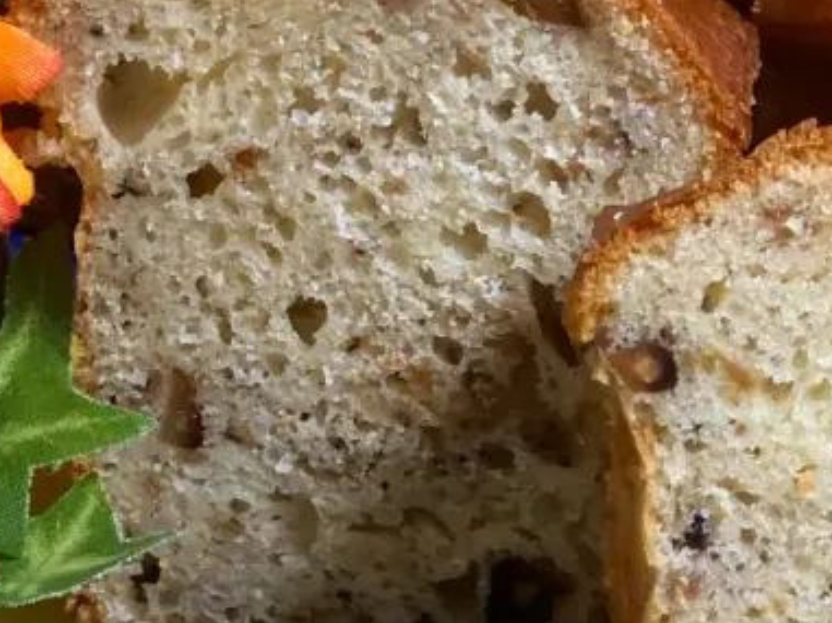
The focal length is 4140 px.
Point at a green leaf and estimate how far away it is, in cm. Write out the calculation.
Position in the image: (33, 394)
Opposite edges: (9, 558), (53, 228)
Span in pixels = √((53 − 9)² + (558 − 228)²) = 333 px
Physical span ≈ 3.0 cm
Distance from the camera = focal length × physical span / span in pixels = 4140 × 3.0 / 333 = 37.3 cm
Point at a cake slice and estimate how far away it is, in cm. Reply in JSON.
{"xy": [359, 265], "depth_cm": 38.5}
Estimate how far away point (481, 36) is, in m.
0.376
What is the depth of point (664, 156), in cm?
37.7
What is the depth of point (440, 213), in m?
0.382
